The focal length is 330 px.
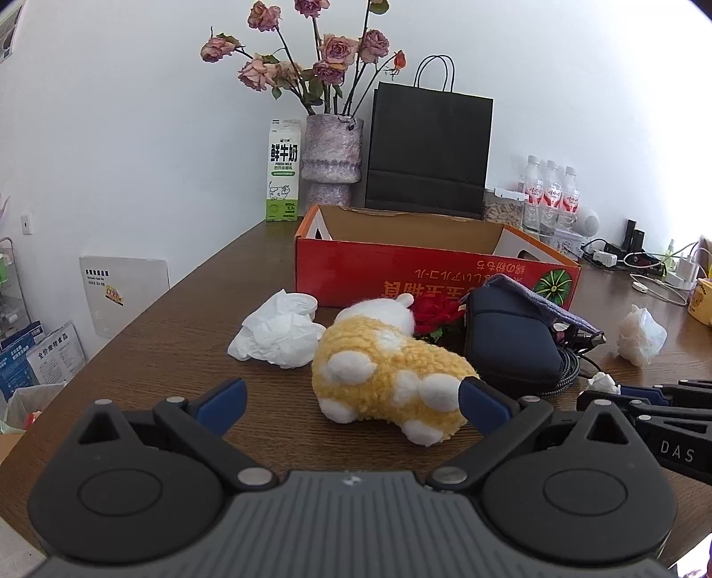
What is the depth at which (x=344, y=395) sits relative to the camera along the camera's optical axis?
7.15 inches

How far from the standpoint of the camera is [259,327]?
0.804 ft

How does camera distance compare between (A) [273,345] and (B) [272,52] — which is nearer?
(A) [273,345]

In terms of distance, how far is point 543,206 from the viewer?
2.374 feet

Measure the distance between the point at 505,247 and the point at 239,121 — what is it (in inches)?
27.48

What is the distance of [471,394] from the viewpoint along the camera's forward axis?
0.121 metres

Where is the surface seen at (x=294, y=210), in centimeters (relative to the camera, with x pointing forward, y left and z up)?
(73.7, 13.5, 19.9)

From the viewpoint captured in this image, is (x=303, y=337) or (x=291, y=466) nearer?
(x=291, y=466)

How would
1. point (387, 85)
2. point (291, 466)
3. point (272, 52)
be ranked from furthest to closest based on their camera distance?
point (272, 52), point (387, 85), point (291, 466)

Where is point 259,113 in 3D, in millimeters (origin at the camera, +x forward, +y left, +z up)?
(727, 238, 466)

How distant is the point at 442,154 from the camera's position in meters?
0.651

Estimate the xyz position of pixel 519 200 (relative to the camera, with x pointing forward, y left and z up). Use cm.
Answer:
(67.3, -38.1, 22.3)

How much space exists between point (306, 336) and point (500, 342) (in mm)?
139

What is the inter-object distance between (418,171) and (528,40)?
0.535 metres

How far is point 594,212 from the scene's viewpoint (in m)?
0.717

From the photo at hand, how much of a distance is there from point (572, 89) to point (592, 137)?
0.489 ft

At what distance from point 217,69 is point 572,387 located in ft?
3.219

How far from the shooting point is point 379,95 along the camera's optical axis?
61.6 centimetres

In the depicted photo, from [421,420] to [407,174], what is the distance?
0.606 meters

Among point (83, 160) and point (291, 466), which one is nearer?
point (291, 466)

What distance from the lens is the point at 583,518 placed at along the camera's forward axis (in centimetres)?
3.8

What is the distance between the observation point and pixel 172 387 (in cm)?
21.0

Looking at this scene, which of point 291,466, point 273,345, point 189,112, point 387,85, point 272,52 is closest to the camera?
point 291,466
